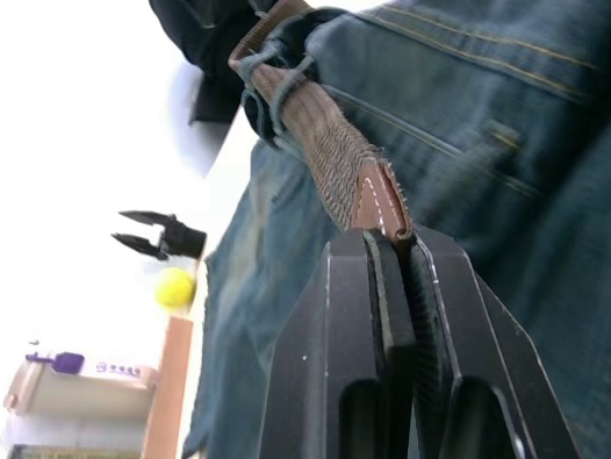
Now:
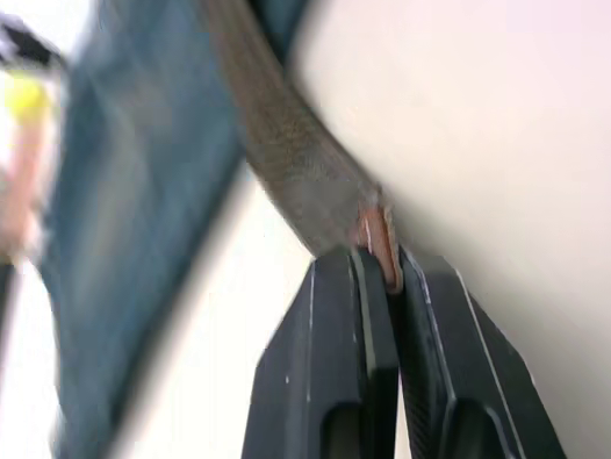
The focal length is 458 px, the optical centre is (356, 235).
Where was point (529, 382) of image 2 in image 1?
on the gripper
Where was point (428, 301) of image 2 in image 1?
on the gripper
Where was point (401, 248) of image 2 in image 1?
on the gripper
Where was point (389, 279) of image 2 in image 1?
on the gripper
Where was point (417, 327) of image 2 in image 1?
on the gripper
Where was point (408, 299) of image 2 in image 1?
on the gripper
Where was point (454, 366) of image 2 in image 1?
on the gripper
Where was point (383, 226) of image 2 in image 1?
on the gripper
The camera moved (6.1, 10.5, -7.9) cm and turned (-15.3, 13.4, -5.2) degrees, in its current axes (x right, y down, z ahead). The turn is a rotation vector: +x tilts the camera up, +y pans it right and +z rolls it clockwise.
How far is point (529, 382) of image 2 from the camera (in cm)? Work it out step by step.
In image 1: it moves with the camera, so can't triangulate
Depth: about 6.0 cm
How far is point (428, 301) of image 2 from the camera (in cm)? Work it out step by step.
In image 1: it moves with the camera, so can't triangulate
Depth: about 6.9 cm
